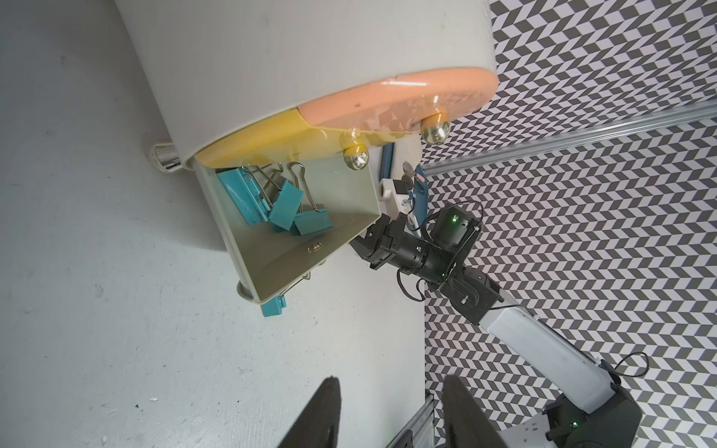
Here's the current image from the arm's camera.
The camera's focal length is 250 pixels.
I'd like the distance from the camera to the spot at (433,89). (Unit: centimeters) It's about 12.2 centimeters away.
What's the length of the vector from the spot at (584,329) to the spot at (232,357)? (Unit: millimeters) Around 839 millimeters.
